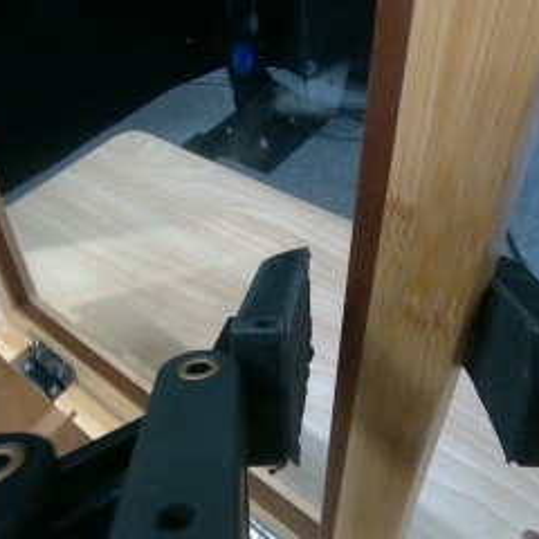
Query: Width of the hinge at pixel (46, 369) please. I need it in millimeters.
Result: 17 millimeters
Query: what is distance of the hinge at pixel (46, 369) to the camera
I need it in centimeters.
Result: 23.3 centimeters
